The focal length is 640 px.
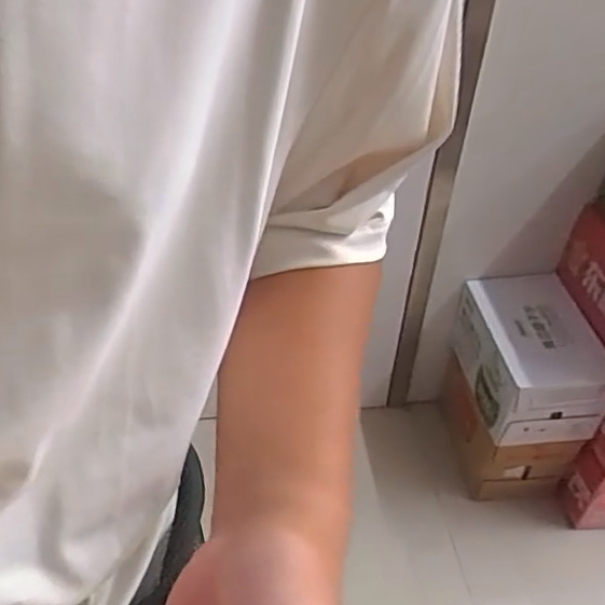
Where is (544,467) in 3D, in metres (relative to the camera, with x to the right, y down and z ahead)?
(0.534, 0.386, 1.477)

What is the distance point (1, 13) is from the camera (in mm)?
154

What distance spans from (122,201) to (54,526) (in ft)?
0.448

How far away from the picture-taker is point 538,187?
145.3 cm

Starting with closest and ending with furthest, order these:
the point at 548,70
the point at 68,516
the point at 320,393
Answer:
the point at 68,516 < the point at 320,393 < the point at 548,70

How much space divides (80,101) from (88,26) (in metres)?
0.018

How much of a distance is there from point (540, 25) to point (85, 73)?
1481 millimetres

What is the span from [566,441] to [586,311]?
0.920 feet

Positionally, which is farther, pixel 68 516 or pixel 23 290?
pixel 68 516

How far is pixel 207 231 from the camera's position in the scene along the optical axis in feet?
0.804

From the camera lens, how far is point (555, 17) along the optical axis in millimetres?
1457

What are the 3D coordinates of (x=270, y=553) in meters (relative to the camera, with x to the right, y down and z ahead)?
(-0.012, 0.088, 0.213)

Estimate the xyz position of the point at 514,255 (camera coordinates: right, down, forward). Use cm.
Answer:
(44.6, -8.3, 148.9)

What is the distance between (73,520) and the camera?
240mm

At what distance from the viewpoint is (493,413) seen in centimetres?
139.3

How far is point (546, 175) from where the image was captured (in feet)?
4.775

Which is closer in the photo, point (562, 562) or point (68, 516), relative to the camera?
point (68, 516)

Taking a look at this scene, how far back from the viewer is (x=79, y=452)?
0.243 meters

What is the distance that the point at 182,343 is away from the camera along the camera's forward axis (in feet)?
0.831

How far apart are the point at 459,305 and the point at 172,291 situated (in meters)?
1.331

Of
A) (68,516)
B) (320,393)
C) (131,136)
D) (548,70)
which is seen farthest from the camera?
(548,70)

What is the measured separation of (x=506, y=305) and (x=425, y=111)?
3.939ft
